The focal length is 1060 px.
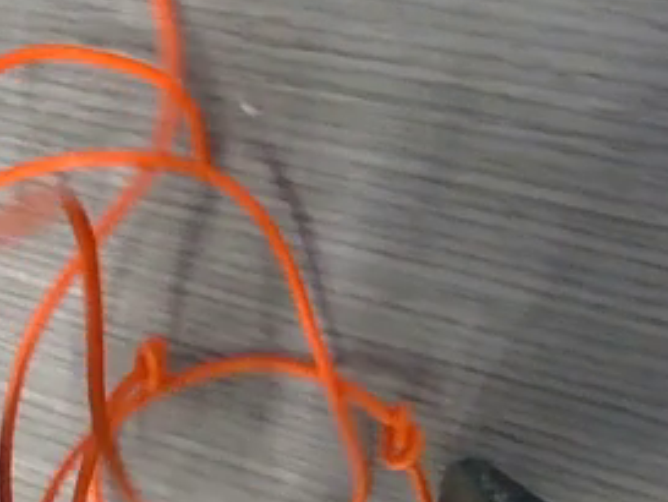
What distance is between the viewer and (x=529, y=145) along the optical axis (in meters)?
0.14

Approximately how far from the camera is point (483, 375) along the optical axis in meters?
0.15

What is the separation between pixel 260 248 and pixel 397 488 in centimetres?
4.1

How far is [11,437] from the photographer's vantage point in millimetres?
177

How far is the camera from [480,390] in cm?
14.7

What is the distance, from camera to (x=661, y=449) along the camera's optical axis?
142mm

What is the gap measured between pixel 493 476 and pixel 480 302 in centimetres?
2.4

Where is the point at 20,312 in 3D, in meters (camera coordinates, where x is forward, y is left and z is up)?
(0.168, 0.051, -0.010)

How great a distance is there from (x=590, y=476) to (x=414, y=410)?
0.03m

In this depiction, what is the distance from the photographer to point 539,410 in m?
0.15

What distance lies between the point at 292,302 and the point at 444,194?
2.7cm

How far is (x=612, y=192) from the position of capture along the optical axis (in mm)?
136

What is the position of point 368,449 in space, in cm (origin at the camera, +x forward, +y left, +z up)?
(15.5, -0.5, -2.9)

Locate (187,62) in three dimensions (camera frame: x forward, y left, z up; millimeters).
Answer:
(148, 21, 26)

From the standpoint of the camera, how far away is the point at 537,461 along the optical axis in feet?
0.48

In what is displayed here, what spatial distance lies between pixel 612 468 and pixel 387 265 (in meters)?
0.04

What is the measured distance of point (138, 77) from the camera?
5.94 inches
